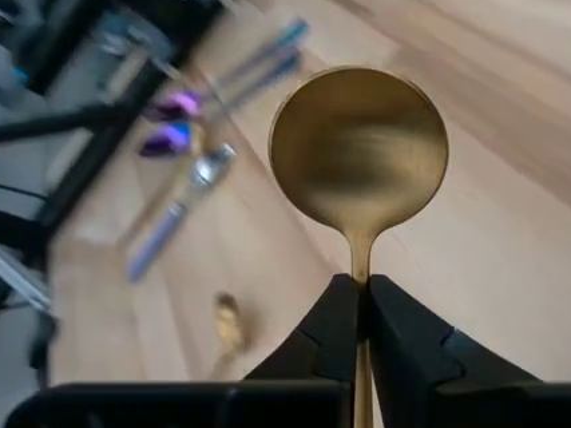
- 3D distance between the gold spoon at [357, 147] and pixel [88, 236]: 51.4 centimeters
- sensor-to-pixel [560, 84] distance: 20.4 centimeters
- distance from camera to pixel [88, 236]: 54.9 centimeters
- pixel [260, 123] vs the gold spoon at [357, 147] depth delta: 27.7 centimeters
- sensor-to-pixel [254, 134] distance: 38.0 centimeters
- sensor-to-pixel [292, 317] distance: 27.2 centimeters
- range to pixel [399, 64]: 28.9 centimeters
